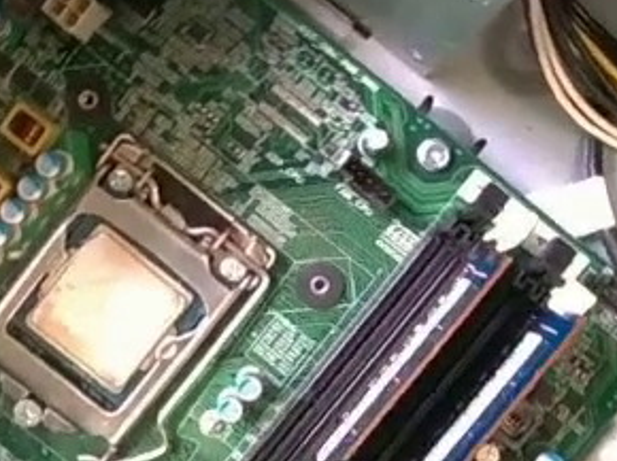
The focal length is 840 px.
what's the camera-frame offset from the CPU socket at (107,326) to the motherboard at (60,245) (left/right, up/down, forward/back)? Give it in m. -> left: 0.012, up: 0.020, back: 0.000
Looking at the gripper camera image, is the CPU socket narrower than 0.04 m? -> no
